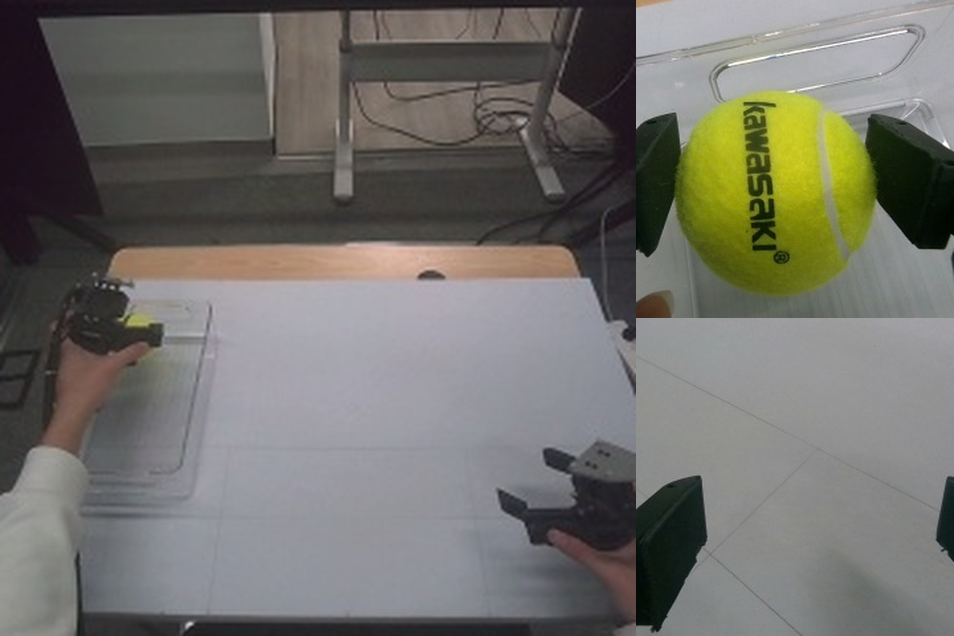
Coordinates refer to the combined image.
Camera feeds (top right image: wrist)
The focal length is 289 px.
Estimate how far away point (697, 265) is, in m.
0.148
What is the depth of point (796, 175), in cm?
6.4
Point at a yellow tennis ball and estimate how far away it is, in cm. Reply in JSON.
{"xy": [774, 192], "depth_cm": 6.3}
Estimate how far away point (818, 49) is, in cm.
18.5
